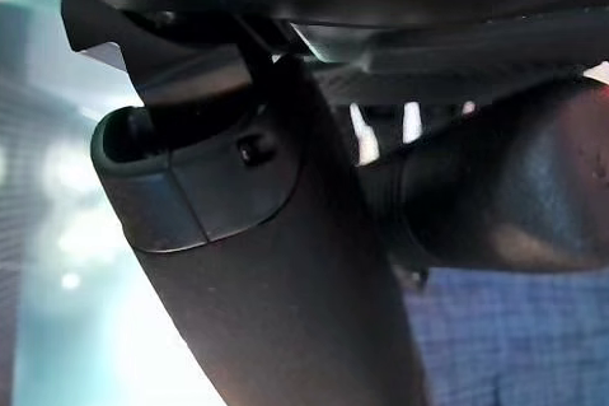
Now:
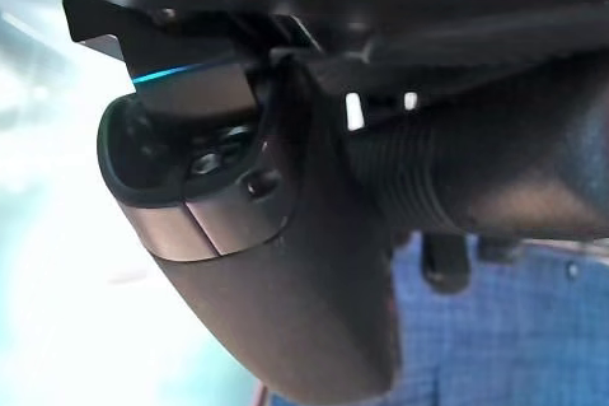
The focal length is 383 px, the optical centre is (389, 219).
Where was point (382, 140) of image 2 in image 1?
moved
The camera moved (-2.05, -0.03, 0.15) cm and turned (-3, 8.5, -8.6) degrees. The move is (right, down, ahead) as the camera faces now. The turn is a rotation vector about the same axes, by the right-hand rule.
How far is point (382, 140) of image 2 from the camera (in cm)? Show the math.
Same point in image 1: it moved, so can't triangulate
Depth by eye ≈ 8.8 cm
